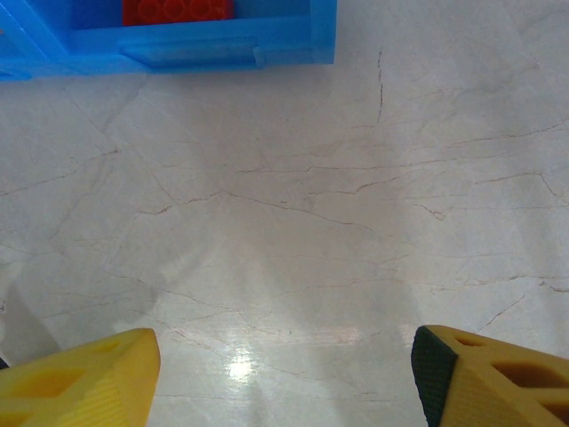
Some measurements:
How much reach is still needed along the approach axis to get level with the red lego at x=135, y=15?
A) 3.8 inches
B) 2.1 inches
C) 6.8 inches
C) 6.8 inches

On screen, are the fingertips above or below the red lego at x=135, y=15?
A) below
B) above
A) below

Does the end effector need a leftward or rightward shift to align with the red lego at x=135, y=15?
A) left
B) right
A) left

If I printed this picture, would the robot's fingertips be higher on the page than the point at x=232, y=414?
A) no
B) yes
B) yes

